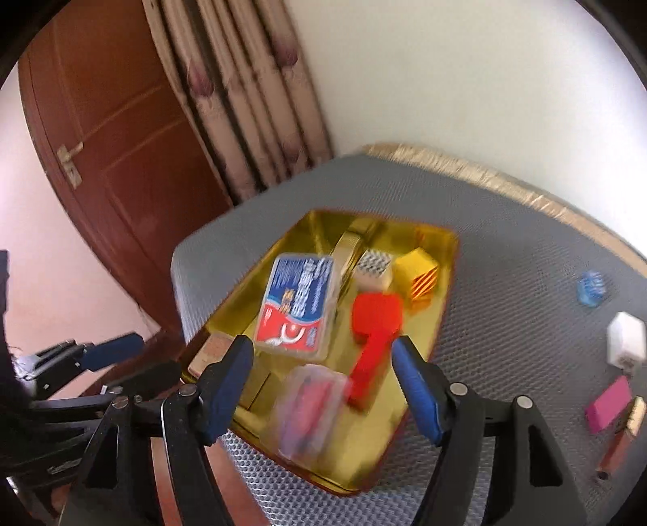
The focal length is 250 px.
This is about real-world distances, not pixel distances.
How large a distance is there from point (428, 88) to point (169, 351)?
55.91 inches

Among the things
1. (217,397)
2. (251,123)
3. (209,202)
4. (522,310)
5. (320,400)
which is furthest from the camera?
(209,202)

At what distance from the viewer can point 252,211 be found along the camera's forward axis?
1.503 ft

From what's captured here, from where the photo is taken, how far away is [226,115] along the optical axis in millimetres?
621

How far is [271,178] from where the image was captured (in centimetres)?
80.2

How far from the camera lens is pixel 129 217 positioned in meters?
0.72

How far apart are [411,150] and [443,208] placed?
0.833 ft

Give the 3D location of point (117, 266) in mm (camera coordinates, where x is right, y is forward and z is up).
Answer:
(-834, 761, 30)

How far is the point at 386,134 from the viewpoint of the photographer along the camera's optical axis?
58.0 cm

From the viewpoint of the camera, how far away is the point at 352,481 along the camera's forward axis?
0.434 feet

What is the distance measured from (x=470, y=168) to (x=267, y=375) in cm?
49.1

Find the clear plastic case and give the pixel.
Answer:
(309, 408)

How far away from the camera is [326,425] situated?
0.451 ft

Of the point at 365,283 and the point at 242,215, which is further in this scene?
the point at 242,215

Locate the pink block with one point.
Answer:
(608, 404)

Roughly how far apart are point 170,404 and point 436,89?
60.4 cm

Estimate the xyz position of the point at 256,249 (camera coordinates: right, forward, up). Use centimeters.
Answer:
(-9.6, 35.9, 3.6)

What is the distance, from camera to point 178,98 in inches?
20.41

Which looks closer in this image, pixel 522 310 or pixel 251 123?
pixel 522 310
